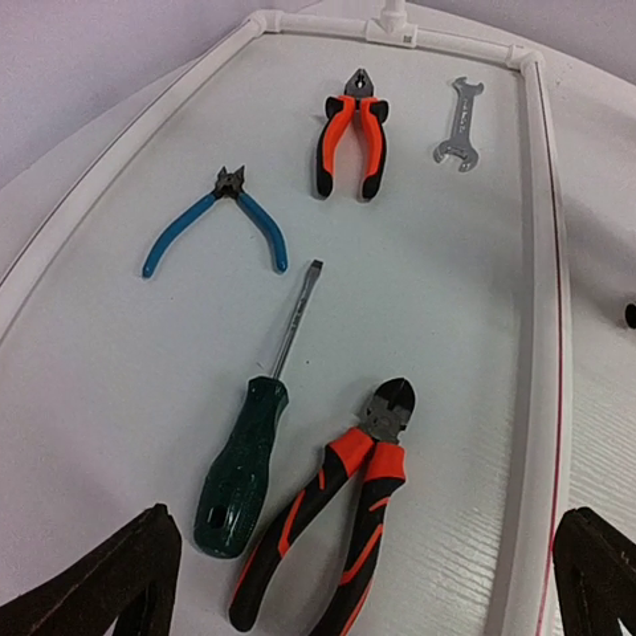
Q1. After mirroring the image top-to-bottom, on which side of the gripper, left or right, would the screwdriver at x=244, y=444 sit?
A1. left

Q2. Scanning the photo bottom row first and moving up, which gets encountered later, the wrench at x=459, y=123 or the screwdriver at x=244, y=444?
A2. the wrench

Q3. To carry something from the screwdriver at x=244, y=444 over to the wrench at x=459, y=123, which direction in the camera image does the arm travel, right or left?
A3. right

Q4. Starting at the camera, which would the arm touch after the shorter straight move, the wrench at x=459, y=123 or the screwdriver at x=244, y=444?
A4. the screwdriver

